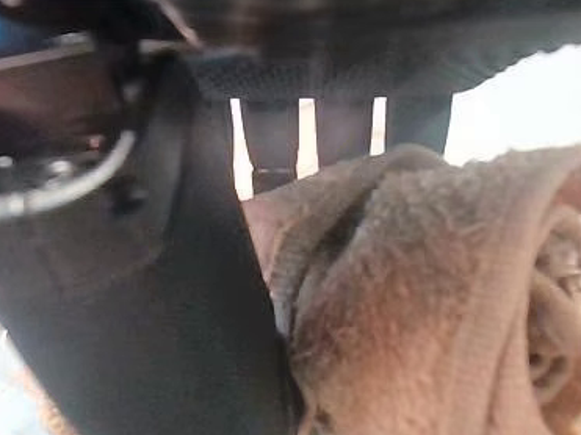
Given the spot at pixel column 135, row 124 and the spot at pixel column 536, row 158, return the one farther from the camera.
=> The spot at pixel column 536, row 158.
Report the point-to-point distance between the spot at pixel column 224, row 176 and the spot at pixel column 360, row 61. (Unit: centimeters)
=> 2.4 centimeters.
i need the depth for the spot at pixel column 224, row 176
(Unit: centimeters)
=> 6.6 centimeters.
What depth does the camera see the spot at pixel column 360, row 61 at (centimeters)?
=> 6.3 centimeters.
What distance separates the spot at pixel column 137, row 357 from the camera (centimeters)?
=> 6.2 centimeters.
